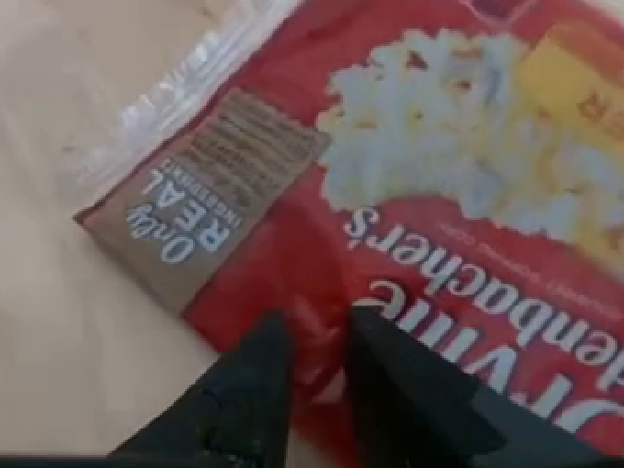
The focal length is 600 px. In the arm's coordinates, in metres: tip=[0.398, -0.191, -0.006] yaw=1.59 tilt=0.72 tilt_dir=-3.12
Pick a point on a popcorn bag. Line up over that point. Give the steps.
Popcorn bag: pixel (547, 267)
Going straight down, the gripper lands at: (313, 331)
Gap right in the image ≈ 0.044 m
Gap up in the image ≈ 0.011 m
Image right, in the arm's axes = (cos(yaw), sin(yaw)) = (cos(1.59), sin(1.59)) = (-0.019, 1.000)
Image up, in the arm's axes = (-sin(yaw), cos(yaw)) = (-1.000, -0.019)
Move = gap right * image right + gap up * image up = 0.044 * (-0.019, 1.000) + 0.011 * (-1.000, -0.019) = (-0.012, 0.044) m
Goal = tip + move = (0.398, -0.191) + (-0.012, 0.044) = (0.386, -0.147) m
Length of the move = sqrt((-0.012)^2 + 0.044^2) = 0.046 m
Lined up already (within 0.02 m)? 0.046 >= 0.02, so no
